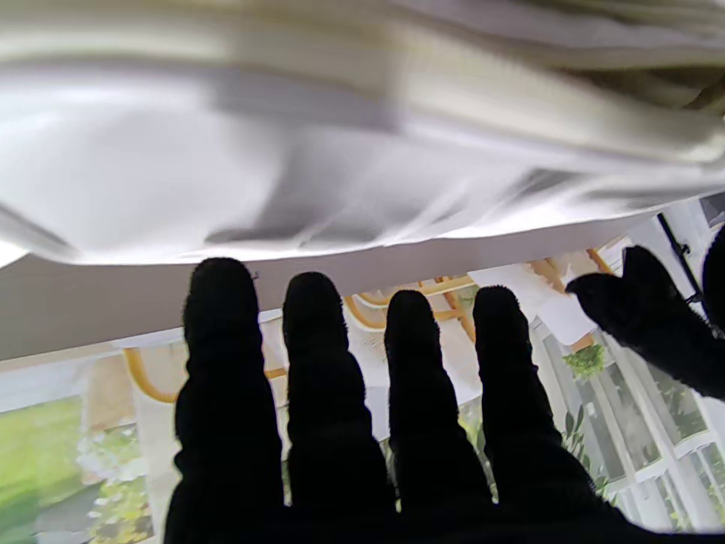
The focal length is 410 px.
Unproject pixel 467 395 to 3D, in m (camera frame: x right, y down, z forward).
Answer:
(0.186, 0.217, 0.708)

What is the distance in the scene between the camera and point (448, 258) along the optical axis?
0.570 meters

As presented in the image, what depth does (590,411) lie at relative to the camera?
2.562 feet

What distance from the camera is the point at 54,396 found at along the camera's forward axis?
507mm

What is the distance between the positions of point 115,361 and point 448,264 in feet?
1.457

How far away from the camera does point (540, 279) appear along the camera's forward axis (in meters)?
0.828

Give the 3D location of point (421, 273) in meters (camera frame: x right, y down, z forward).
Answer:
(0.090, 0.003, 0.611)

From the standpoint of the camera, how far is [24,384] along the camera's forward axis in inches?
19.40

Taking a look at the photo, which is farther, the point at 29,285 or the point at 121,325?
the point at 121,325

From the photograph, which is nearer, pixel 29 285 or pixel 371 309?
pixel 29 285

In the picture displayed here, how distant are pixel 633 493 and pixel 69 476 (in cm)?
91.4

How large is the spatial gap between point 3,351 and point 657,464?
102.7 cm

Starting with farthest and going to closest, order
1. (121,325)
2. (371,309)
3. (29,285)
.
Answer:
(371,309)
(121,325)
(29,285)

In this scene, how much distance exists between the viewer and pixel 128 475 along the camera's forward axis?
534 mm

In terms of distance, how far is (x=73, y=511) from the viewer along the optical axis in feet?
1.643

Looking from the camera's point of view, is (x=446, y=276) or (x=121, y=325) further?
(x=446, y=276)

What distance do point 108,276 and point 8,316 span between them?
0.082 m

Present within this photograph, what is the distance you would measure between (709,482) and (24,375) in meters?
1.157

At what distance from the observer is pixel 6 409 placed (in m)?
0.481

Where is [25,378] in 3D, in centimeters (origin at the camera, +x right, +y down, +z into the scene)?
(-36.0, 11.5, 49.4)

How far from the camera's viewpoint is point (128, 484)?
0.533m

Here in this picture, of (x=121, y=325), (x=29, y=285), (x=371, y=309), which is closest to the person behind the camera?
(x=29, y=285)

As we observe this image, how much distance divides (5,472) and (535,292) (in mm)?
811
